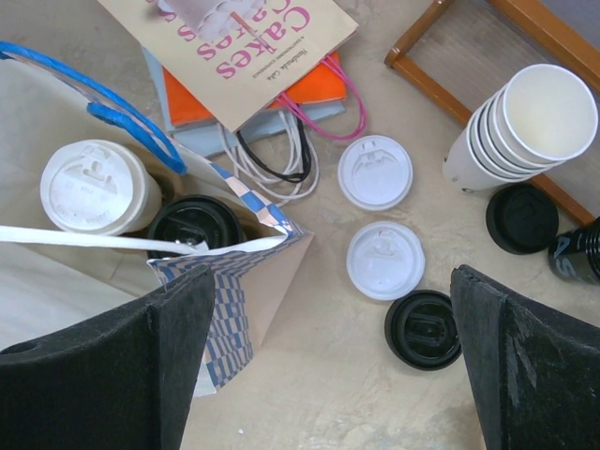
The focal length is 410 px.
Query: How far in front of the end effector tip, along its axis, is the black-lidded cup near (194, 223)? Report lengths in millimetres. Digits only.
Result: 151
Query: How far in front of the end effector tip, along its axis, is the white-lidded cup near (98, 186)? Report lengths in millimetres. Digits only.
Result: 168
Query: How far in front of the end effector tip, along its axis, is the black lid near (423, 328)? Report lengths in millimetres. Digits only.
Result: 114
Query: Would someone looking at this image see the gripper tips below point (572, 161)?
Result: yes
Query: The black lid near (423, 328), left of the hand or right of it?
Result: right
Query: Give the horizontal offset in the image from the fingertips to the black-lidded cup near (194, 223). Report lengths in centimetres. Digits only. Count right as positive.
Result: -12.5
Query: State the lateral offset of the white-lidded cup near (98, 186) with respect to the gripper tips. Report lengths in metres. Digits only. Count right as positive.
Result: -0.204
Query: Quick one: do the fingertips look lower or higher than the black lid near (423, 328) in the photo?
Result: higher
